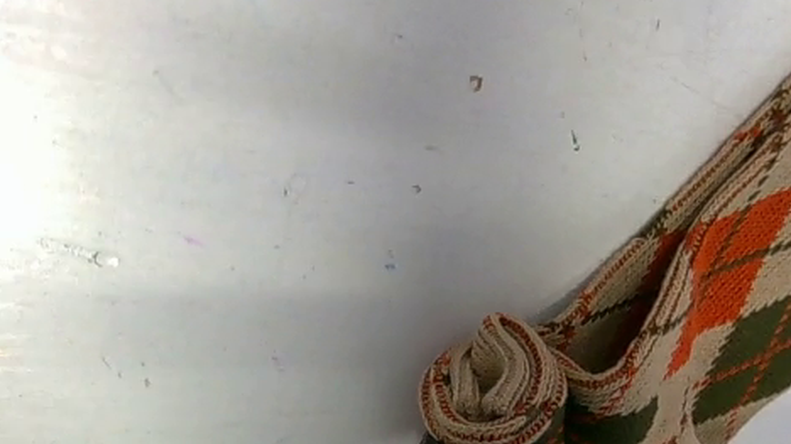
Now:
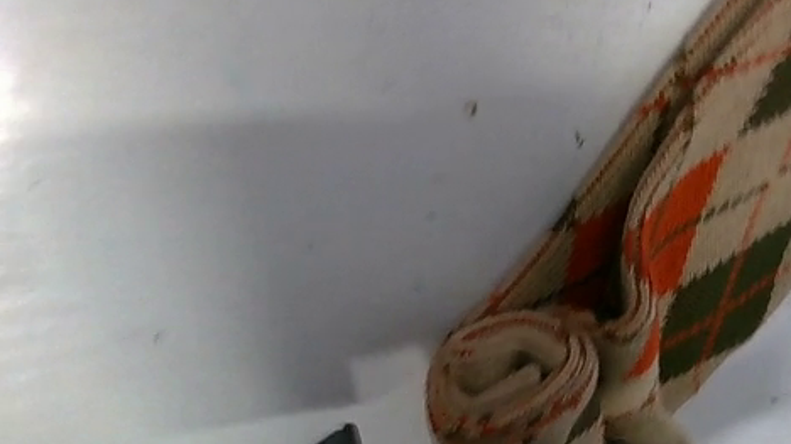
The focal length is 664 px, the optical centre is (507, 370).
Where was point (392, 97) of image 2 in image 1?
[401, 49]
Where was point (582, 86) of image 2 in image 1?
[586, 87]
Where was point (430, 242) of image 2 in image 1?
[412, 218]
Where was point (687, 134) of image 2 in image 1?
moved
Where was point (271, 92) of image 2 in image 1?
[279, 10]
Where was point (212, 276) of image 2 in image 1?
[174, 200]
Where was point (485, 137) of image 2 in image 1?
[486, 116]
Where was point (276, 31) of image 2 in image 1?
out of view
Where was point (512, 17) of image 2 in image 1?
out of view
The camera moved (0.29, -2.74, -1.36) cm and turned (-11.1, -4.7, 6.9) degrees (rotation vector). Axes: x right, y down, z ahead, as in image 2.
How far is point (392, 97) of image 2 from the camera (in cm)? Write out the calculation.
Same point in image 1: (401, 49)
Lens distortion: small
With the camera's turn undone = (401, 49) rotated by (11.1, 4.7, -6.9) degrees = (397, -108)
Disparity in y = -108 - 97 = -205 px
Pixels from centre = -108 - 370 = -478 px
Depth = (focal length · move down - pixels from centre · move ahead) / disparity = (664 · (-2.74) - (-478) · (-1.36)) / (-205) = (-1819.36 - 650.08) / (-205) = -2469.44 / (-205) = 12.0 cm
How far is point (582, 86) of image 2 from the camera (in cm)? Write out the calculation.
Same point in image 1: (586, 87)
Lens distortion: small
With the camera's turn undone = (586, 87) rotated by (11.1, 4.7, -6.9) degrees = (607, -98)
Disparity in y = -98 - 86 = -184 px
Pixels from centre = -98 - 370 = -468 px
Depth = (focal length · move down - pixels from centre · move ahead) / disparity = (664 · (-2.74) - (-468) · (-1.36)) / (-184) = (-1819.36 - 636.48) / (-184) = -2455.84 / (-184) = 13.3 cm
